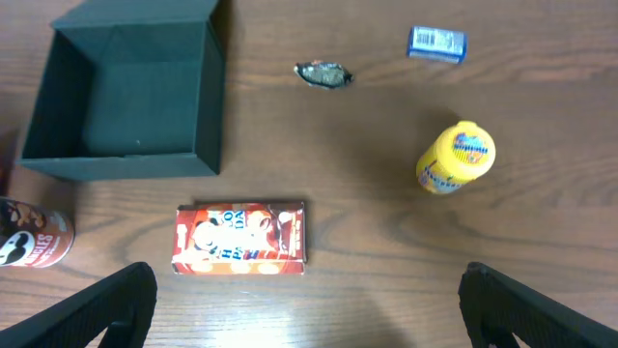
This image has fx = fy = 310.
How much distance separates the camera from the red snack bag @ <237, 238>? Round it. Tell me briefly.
It's about 34 cm away.
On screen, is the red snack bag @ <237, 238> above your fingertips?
Yes.
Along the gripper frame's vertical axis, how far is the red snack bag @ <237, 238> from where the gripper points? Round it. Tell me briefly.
It's 13 cm down in the gripper's frame.
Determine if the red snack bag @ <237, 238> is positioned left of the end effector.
Yes.
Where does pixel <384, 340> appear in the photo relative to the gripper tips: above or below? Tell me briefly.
In the photo, pixel <384, 340> is below the gripper tips.
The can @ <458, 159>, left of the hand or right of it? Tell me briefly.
It's right for the can @ <458, 159>.
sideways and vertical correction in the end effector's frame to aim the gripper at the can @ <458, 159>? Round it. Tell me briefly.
You'd move 15 cm right and 4 cm down.
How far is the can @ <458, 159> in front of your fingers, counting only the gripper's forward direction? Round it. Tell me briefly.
21 cm.
